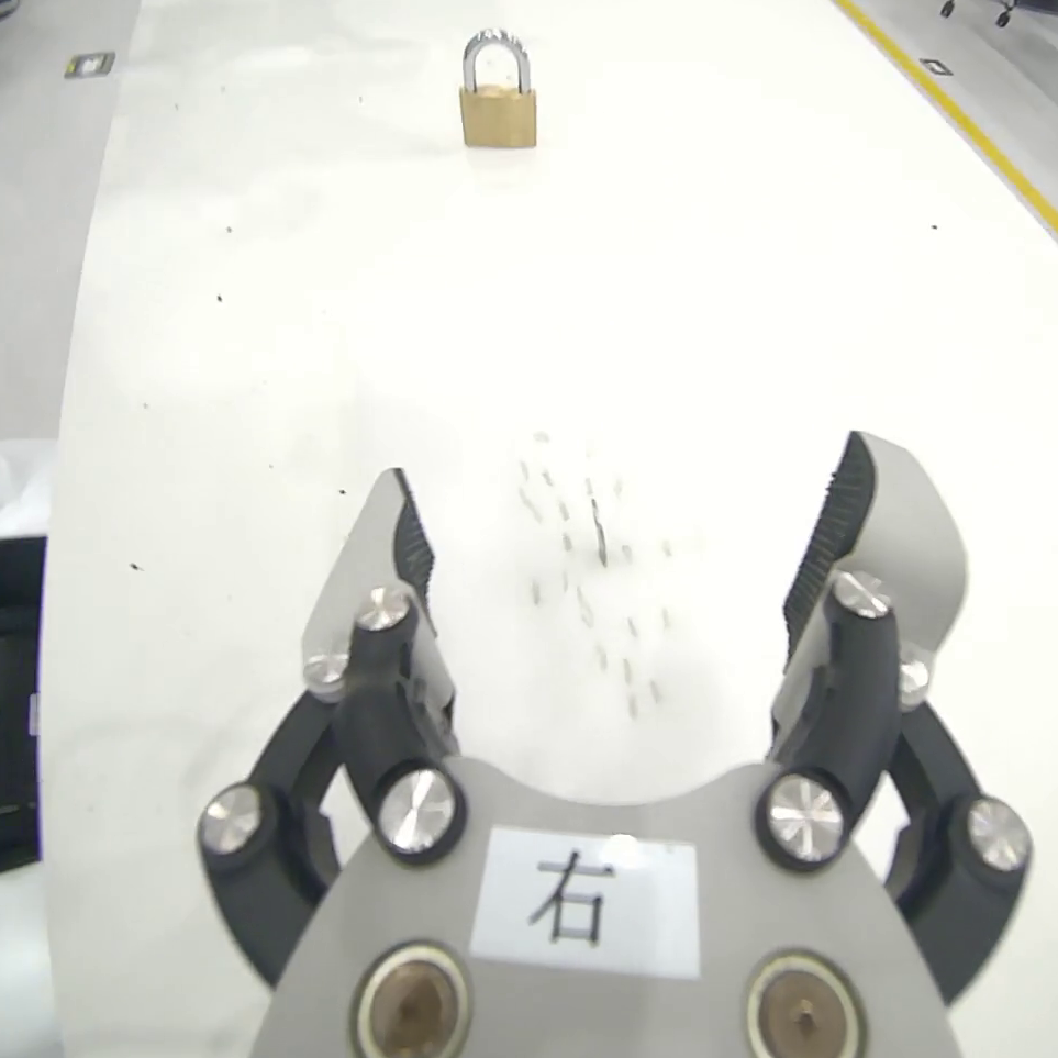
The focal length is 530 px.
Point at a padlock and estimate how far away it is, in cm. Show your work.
Pixel: (496, 114)
Opposite edges: (459, 88), (534, 88)
Size in pixels = 534 - 459 = 75 px
True size ~ 4.3 cm
Distance = focal length * true size / size in pixels = 530 * 4.3 / 75 = 30.4 cm
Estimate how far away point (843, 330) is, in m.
0.29
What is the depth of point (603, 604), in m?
0.20
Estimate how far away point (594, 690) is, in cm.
19.0
